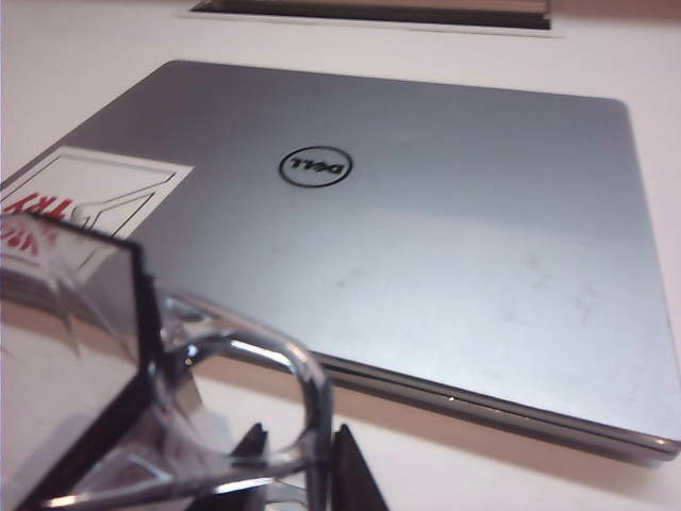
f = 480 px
Query: Would moving the gripper 28 centimeters in its pointing direction leave it still before the laptop located at (426,245)? Return a boolean.
Result: False
Query: Lateral offset direction of the laptop located at (426,245) relative to the TCP: left or right?
Result: Right.
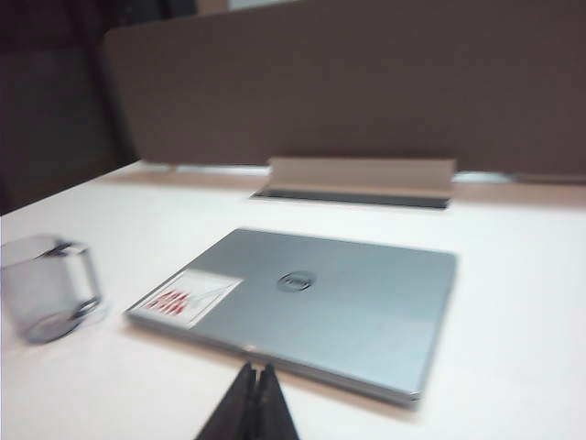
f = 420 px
Query: Would moving the gripper 53 centimeters in its pointing direction leave it still before the cup located at (46,287)? Return a boolean.
Result: False
Query: Lateral offset direction of the cup located at (46,287) relative to the TCP: left or right?
Result: Left.
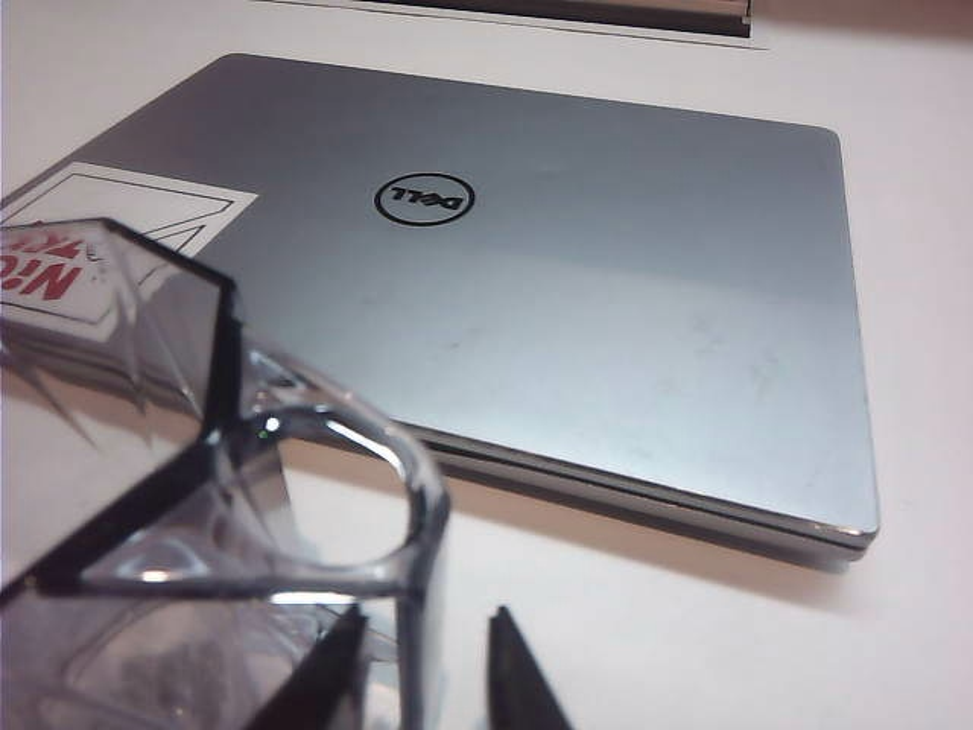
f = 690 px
Query: Would moving the gripper 50 centimeters in its pointing direction leave it still before the round logo located at (424,198)? Return a boolean.
Result: False
Query: Lateral offset direction of the round logo located at (424,198) relative to the TCP: left or right?
Result: Left.
